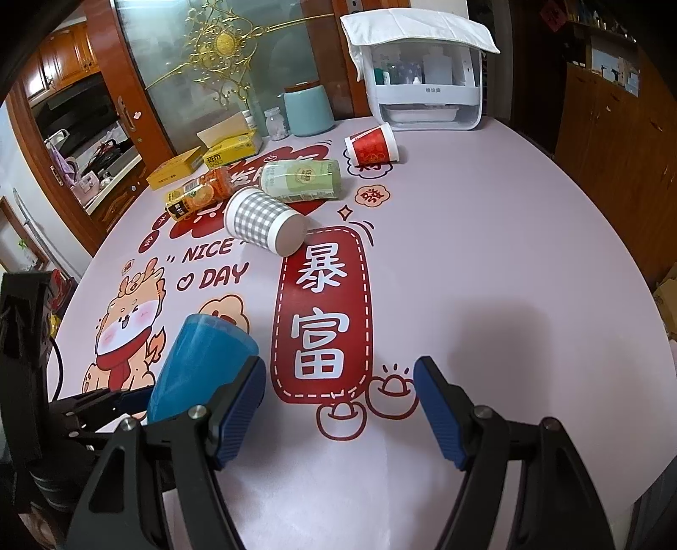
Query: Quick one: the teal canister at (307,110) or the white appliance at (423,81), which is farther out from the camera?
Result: The teal canister
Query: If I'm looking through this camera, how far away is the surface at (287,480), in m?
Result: About 0.162 metres
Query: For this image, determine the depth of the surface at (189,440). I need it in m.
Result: About 0.062 metres
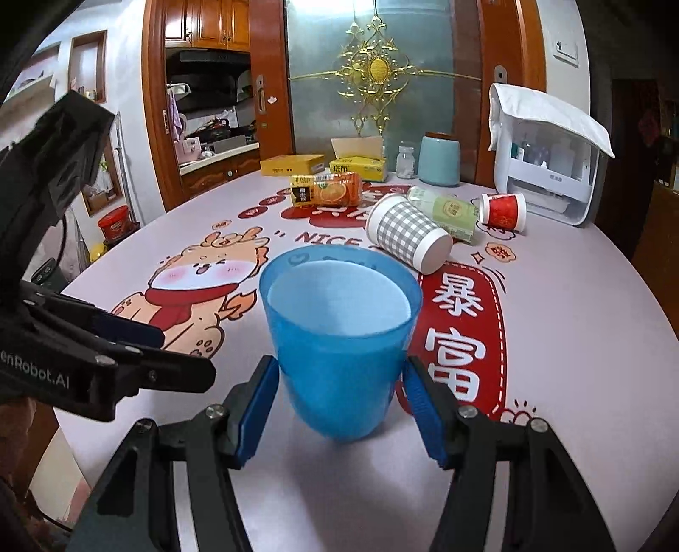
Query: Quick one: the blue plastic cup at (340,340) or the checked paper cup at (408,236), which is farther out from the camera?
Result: The checked paper cup
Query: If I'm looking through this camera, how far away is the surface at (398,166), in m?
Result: About 0.630 metres
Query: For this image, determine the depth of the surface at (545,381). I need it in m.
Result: About 0.162 metres
